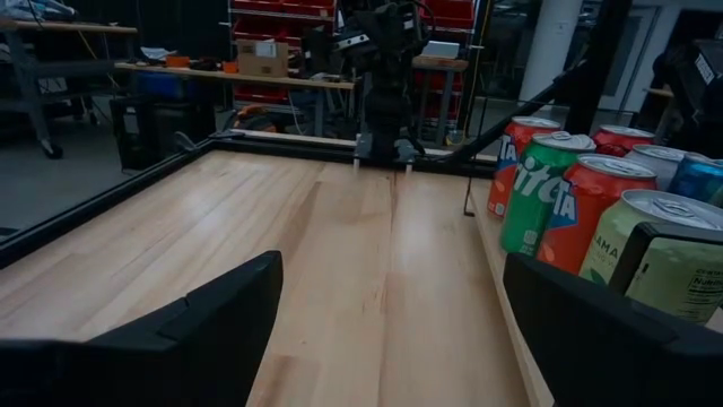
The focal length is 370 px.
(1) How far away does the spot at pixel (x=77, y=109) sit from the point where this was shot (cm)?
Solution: Roughly 369.6 centimetres
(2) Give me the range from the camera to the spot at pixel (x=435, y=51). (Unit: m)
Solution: Roughly 2.834 metres
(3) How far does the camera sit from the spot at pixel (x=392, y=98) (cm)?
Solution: Roughly 69.2 centimetres
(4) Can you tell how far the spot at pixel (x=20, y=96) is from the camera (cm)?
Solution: Roughly 291.9 centimetres
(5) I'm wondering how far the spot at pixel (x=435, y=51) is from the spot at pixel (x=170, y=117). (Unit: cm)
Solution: Roughly 208.2 centimetres
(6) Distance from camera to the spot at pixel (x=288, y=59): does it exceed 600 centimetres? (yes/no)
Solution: No
